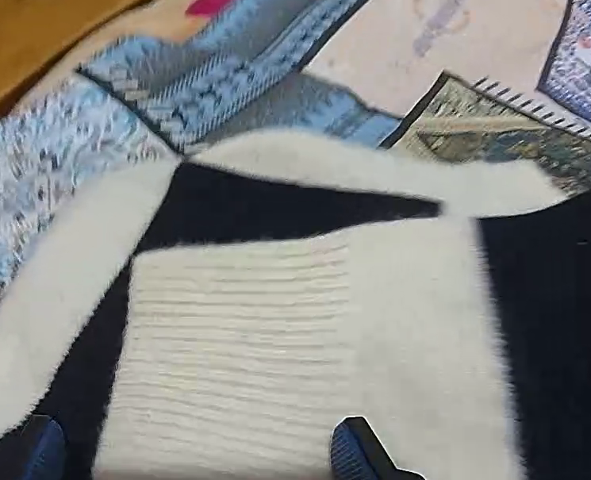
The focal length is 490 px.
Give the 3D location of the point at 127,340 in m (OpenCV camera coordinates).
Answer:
(-0.050, 0.030, 0.140)

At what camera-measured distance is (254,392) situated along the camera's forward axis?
125 mm

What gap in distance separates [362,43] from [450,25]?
0.304ft

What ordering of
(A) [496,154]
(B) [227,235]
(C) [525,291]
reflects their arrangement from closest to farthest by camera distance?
(C) [525,291] < (B) [227,235] < (A) [496,154]

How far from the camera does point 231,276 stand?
14.9cm

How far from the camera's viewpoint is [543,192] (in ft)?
0.706

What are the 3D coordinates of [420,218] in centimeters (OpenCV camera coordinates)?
(4.4, -0.8, 17.0)

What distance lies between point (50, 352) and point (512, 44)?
423 millimetres

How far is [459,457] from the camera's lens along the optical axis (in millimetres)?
111

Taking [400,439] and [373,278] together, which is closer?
[400,439]

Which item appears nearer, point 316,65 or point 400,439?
point 400,439

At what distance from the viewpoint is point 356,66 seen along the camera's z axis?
0.370m

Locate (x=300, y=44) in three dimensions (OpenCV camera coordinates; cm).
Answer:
(0.9, -15.6, 37.3)

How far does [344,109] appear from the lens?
0.338 metres

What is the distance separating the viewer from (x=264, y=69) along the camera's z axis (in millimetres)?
325

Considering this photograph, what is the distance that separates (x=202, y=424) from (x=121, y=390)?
0.091 ft

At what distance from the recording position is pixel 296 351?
131 millimetres

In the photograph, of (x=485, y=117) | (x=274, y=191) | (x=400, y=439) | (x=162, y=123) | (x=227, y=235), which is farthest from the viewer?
(x=485, y=117)

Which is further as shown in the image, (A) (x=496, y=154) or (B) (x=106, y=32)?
(B) (x=106, y=32)

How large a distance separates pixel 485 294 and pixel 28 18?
20.82 inches

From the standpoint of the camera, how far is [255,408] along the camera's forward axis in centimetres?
12.2

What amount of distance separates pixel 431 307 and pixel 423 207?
5.2cm

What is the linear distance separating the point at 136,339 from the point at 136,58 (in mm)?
217
